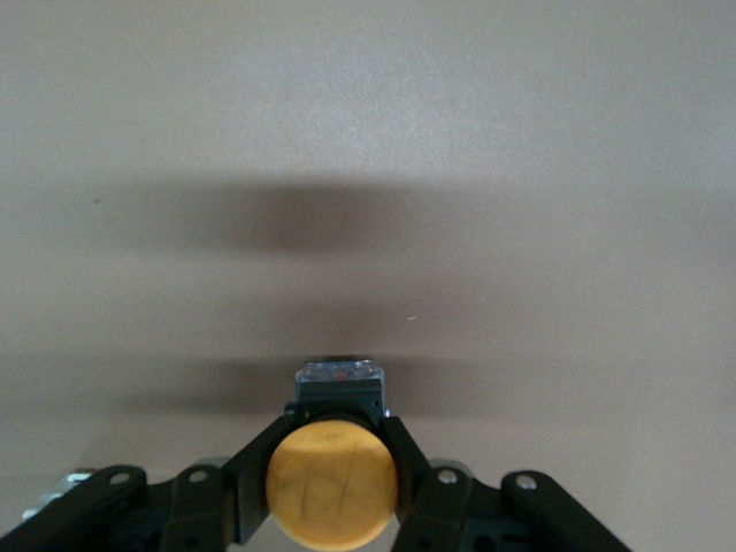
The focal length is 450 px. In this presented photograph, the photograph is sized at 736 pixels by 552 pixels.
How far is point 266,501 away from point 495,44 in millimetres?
188

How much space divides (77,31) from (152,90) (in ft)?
0.112

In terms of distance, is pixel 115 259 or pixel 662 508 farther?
pixel 662 508

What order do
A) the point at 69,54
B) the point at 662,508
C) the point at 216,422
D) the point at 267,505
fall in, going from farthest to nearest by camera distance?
the point at 662,508, the point at 216,422, the point at 69,54, the point at 267,505

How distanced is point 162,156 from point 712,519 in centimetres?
33.5

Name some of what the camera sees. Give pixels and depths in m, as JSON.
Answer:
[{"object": "round yellow-orange-capped push-button", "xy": [331, 484], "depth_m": 0.126}]

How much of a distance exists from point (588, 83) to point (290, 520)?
7.88 inches

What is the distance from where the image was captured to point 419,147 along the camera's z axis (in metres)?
0.190

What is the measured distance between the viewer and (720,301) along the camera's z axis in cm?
21.3

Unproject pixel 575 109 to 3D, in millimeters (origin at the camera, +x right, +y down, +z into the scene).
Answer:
(88, -72, 190)

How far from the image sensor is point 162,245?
0.195 meters

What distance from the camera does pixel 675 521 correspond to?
241 millimetres

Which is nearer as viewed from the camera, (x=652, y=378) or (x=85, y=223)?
(x=85, y=223)

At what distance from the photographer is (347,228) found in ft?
0.645

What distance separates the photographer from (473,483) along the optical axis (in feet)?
0.367

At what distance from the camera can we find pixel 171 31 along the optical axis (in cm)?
17.6

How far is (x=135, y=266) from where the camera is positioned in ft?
0.644

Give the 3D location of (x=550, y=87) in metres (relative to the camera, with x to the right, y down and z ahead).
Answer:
(0.076, -0.080, 0.187)
